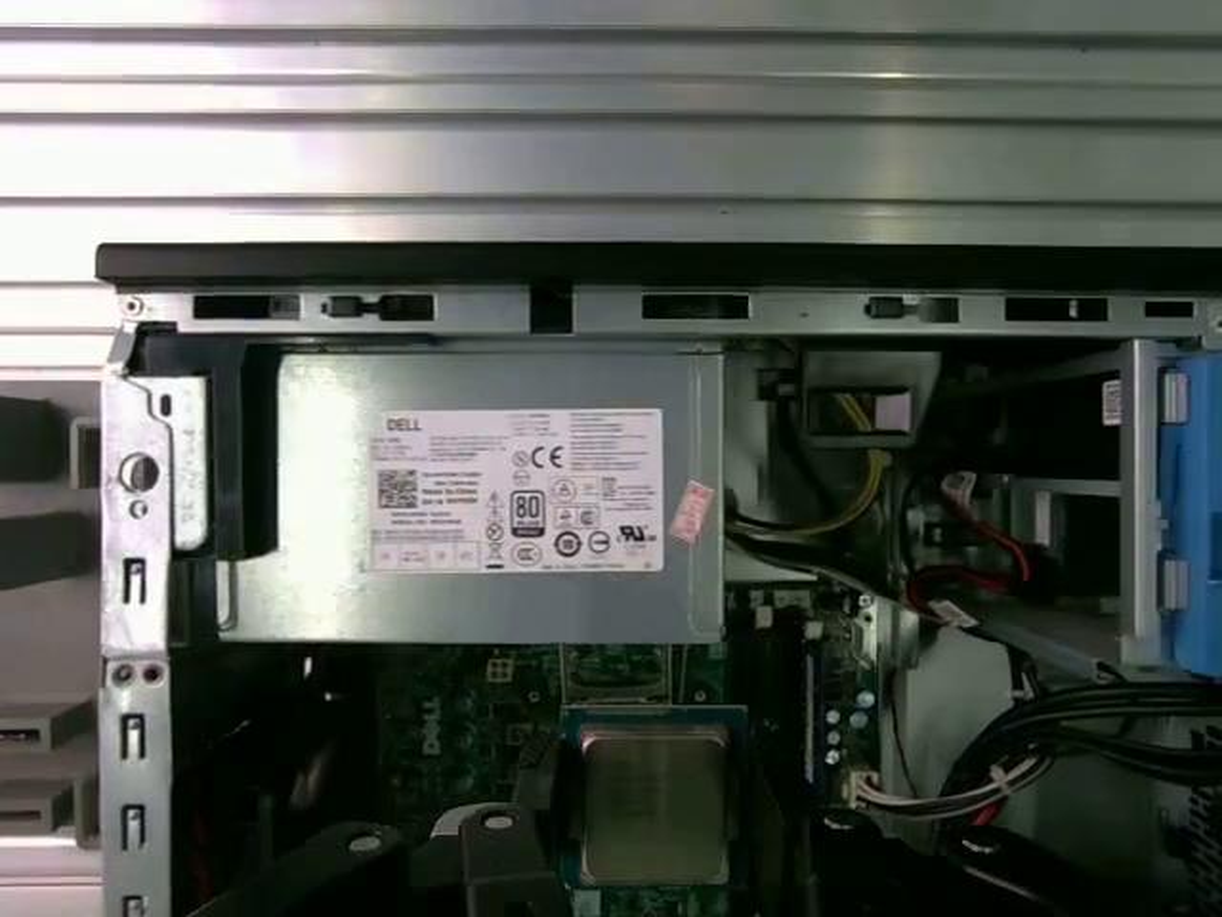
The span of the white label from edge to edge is 42 mm.
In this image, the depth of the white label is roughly 198 mm.
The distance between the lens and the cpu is 148 mm.
